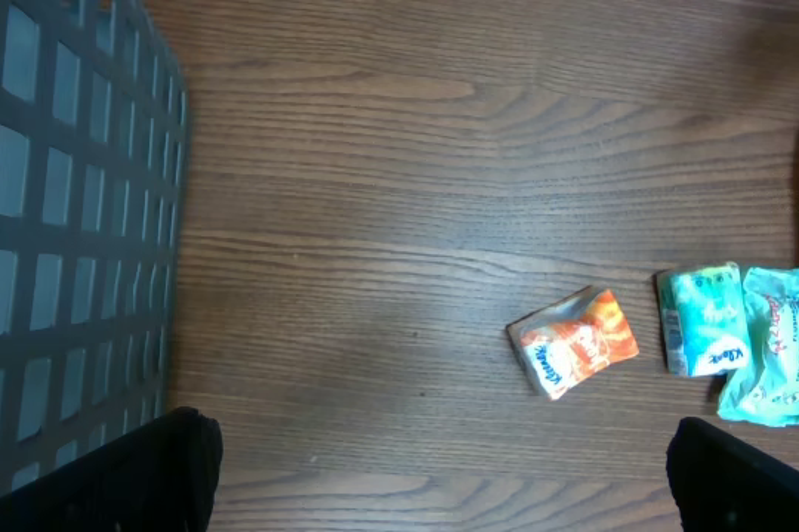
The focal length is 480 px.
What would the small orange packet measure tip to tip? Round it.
Roughly 8 centimetres
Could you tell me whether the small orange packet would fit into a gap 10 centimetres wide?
Yes
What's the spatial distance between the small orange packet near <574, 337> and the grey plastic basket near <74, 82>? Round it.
Roughly 29 centimetres
